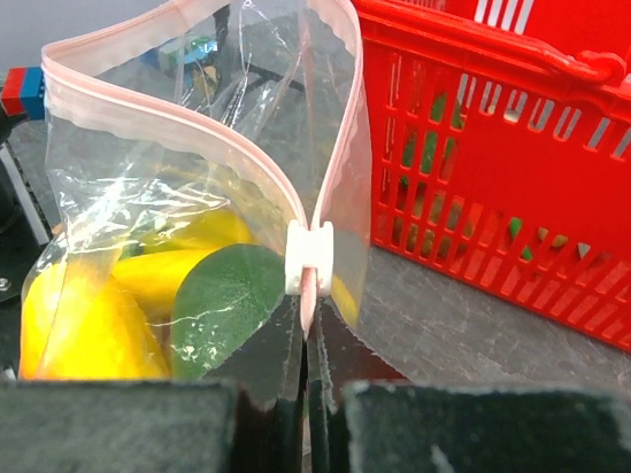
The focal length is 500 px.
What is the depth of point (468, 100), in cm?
30.7
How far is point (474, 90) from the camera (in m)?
0.297
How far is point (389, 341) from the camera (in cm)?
41.1
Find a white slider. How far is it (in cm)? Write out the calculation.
Position in the image: (309, 255)
Edges: (284, 256), (332, 258)
Size in the image = sqrt((332 - 284)**2 + (258 - 256)**2) = 48 px
True size ~ 1.2 cm
Distance = focal length * true size / size in the image = 500 * 1.2 / 48 = 12.5 cm
